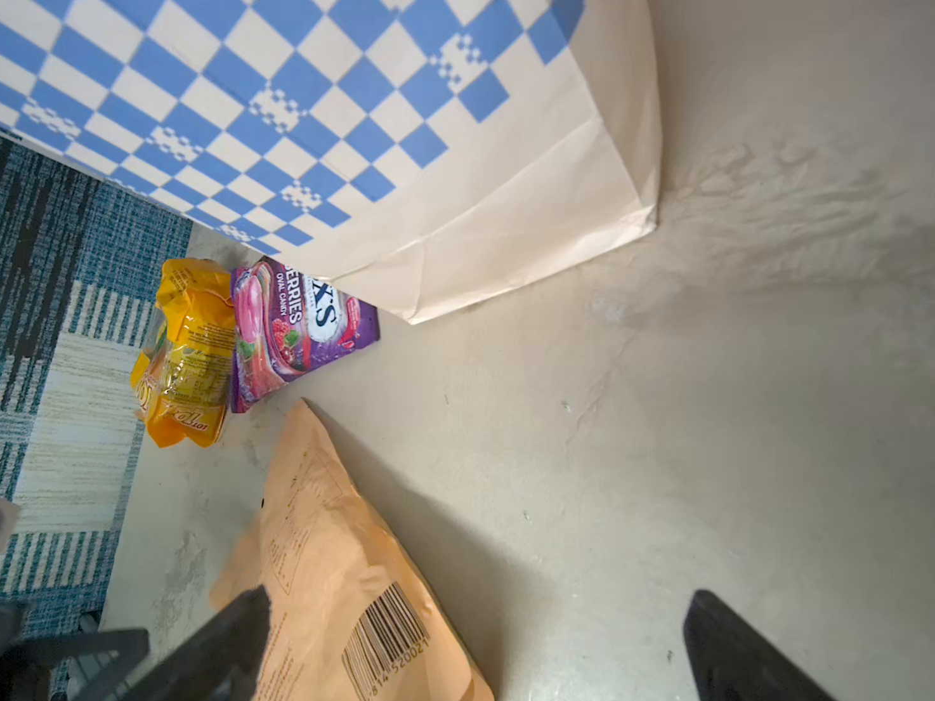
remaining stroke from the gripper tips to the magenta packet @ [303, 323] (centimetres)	25
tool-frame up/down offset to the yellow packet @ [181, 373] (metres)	0.09 down
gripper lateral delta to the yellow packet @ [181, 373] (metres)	0.27 to the left
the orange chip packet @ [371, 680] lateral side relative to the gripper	left
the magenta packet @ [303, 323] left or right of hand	left
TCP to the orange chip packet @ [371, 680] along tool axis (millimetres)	48
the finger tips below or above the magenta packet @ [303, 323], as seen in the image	below
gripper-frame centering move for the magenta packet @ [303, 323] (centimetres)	13 to the left; 3 down
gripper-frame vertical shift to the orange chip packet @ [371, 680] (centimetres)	10 down
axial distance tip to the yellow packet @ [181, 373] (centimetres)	29
